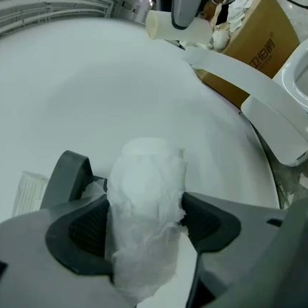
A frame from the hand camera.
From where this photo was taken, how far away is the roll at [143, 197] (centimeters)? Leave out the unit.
7.1
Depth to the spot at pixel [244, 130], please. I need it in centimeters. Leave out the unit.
58.4
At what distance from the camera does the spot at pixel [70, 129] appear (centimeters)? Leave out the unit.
16.1
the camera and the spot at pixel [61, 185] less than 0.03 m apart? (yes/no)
no
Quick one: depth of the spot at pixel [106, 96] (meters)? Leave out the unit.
0.226
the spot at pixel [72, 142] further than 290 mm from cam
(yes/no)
no
